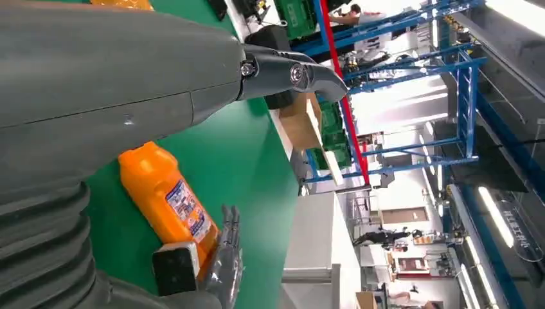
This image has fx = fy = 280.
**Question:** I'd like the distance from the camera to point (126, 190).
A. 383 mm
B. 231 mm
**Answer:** A

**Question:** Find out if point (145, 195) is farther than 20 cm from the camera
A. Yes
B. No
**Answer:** A

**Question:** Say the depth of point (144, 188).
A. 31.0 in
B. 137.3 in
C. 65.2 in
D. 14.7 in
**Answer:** D

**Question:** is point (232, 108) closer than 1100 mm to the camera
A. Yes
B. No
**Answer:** A

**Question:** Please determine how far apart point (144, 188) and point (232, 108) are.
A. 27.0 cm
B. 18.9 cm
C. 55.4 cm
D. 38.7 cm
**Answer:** D

